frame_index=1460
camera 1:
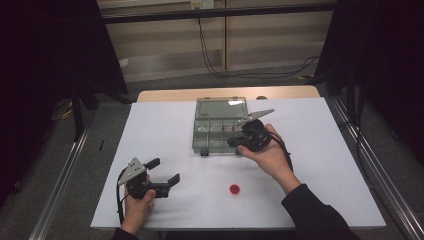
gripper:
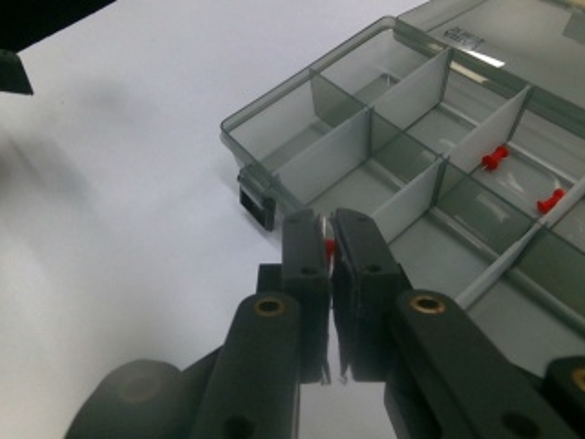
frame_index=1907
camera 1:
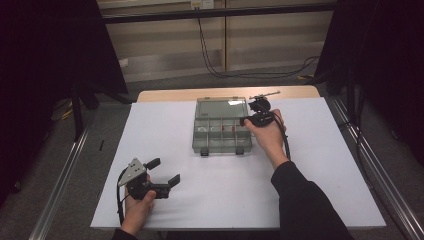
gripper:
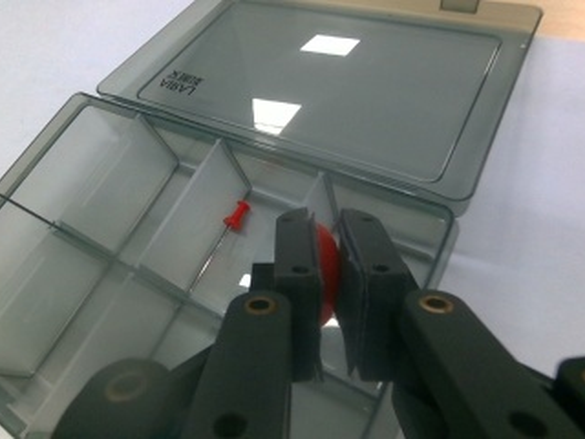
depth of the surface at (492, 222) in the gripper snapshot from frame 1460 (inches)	7.2
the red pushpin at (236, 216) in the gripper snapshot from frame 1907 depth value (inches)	7.5
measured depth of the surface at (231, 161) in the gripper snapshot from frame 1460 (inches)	10.1
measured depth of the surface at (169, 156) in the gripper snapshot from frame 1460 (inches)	10.5
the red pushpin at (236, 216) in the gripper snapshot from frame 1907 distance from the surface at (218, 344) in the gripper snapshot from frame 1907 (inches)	5.2
